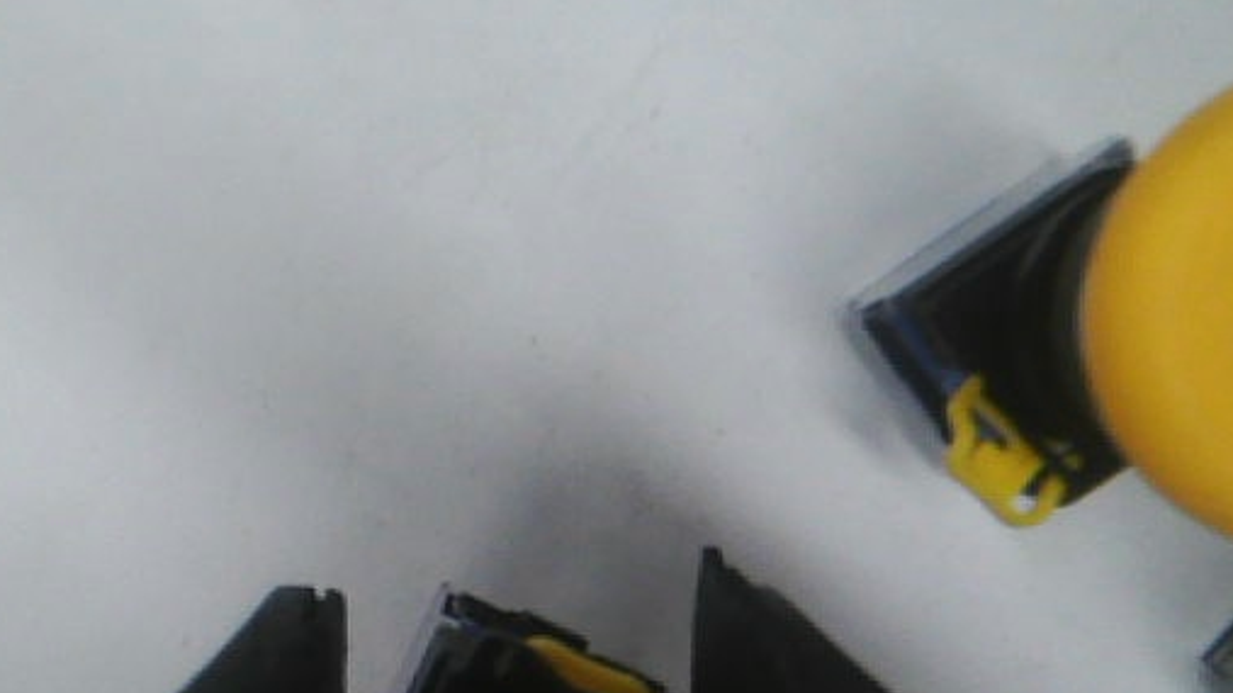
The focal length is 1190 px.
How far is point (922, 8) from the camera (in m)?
0.163
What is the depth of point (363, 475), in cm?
17.0
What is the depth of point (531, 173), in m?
0.167
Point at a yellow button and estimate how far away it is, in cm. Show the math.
Position in the image: (1185, 295)
Edge pixels: (1185, 122), (1185, 509)
Size in the image = 509 - 122 = 387 px
Physical size ≈ 3.0 cm
Distance = focal length × physical size / size in the image = 1190 × 3.0 / 387 = 9.2 cm
